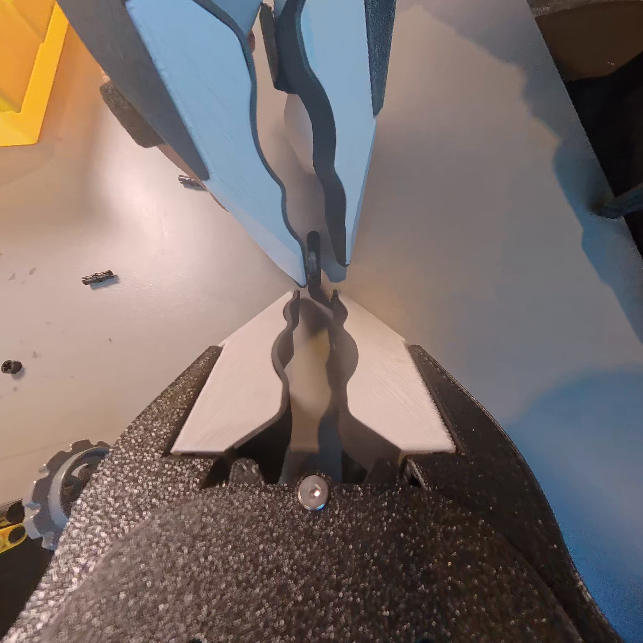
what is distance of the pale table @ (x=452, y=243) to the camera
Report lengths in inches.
6.3 inches
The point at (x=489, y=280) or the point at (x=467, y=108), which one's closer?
the point at (x=489, y=280)
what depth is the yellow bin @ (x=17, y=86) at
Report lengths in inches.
6.5 inches
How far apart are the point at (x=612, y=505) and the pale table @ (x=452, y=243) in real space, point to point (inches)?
5.8 inches
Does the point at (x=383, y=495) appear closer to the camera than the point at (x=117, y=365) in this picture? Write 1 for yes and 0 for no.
1
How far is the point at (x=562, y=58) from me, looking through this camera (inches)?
10.7 inches
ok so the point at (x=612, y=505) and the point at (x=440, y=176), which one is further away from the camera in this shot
the point at (x=440, y=176)
